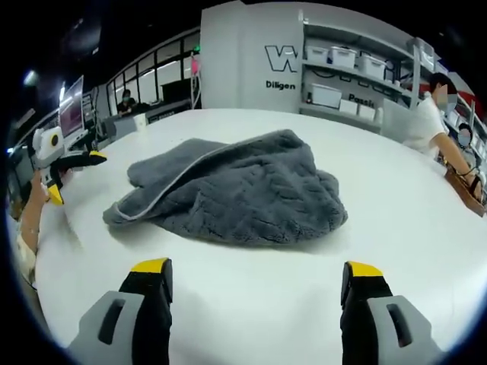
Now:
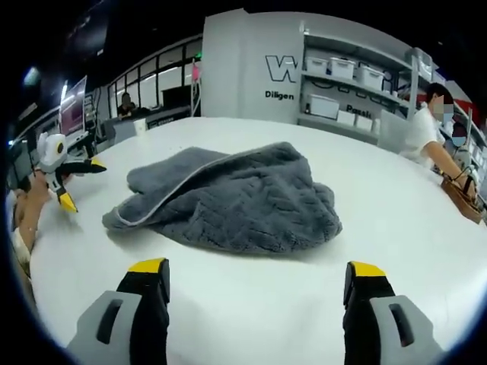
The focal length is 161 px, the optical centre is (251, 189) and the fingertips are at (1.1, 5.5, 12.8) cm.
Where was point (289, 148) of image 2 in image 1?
[291, 135]
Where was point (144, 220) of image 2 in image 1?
[144, 213]
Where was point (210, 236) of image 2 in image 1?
[211, 228]
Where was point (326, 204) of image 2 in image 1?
[330, 192]
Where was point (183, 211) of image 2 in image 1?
[183, 202]
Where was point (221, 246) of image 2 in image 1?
[222, 238]
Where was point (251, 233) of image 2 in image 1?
[253, 221]
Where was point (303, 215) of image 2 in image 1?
[307, 203]
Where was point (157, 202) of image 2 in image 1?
[157, 194]
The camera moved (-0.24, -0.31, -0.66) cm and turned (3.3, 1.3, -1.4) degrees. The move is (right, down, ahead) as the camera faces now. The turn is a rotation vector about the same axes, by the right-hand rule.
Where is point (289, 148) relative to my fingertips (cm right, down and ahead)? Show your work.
Same point in image 1: (291, 135)
Lens distortion: small
Corrected for the turn = (291, 135) rotated by (-3.3, -1.3, 1.4) degrees = (288, 146)
Shift in y = 146 - 148 = -2 px, too small to triangulate
Depth by eye ≈ 27.1 cm
Right of the camera ≈ 6.7 cm
Down from the camera ≈ -7.2 cm
From the fingertips = (right, down, depth) - fingertips = (6.7, -7.2, 27.1) - (1.1, 5.5, 12.8) = (5.6, -12.7, 14.3) cm
Between the fingers? no
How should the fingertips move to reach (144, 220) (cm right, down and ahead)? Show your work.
Same point in image 1: (144, 213)
Lens distortion: too large to triangulate
Depth by eye ≈ 15.9 cm
Right of the camera ≈ -12.7 cm
Down from the camera ≈ 3.7 cm
From the fingertips = (right, down, depth) - fingertips = (-12.7, 3.7, 15.9) - (1.1, 5.5, 12.8) = (-13.8, -1.8, 3.1) cm
Between the fingers? no
